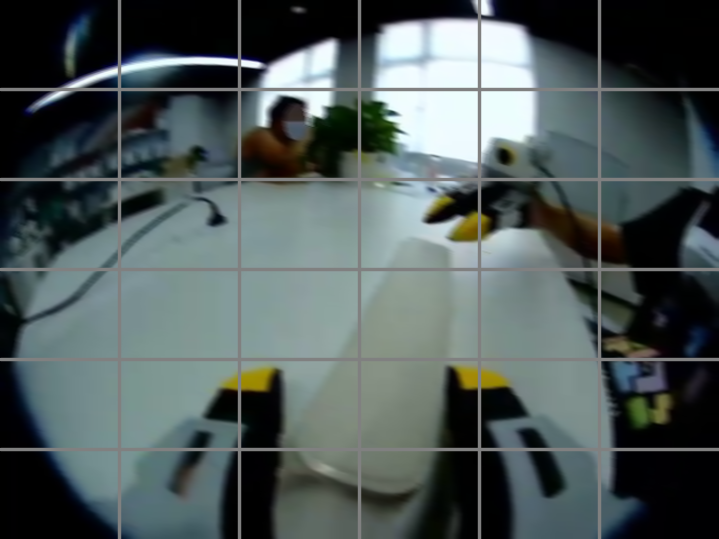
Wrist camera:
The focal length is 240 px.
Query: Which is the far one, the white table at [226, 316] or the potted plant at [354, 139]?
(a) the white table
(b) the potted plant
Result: (b) the potted plant
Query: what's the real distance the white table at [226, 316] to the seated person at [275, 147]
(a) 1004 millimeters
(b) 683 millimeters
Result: (a) 1004 millimeters
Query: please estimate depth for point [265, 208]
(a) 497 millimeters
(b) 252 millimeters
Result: (a) 497 millimeters
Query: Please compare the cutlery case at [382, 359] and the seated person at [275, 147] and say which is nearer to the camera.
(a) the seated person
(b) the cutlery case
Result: (b) the cutlery case
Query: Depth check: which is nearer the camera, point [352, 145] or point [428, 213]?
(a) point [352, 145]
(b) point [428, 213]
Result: (b) point [428, 213]
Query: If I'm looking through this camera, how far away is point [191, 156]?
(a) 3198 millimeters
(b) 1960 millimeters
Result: (b) 1960 millimeters
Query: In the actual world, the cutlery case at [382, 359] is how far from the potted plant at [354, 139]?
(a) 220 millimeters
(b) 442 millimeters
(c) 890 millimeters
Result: (c) 890 millimeters
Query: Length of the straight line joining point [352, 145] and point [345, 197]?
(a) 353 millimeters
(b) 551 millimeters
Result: (a) 353 millimeters
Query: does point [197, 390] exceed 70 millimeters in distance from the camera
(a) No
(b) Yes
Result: (b) Yes
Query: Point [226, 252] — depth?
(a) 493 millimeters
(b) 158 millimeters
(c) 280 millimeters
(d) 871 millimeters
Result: (c) 280 millimeters
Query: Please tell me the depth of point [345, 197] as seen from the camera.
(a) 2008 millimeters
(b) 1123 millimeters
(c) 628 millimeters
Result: (c) 628 millimeters
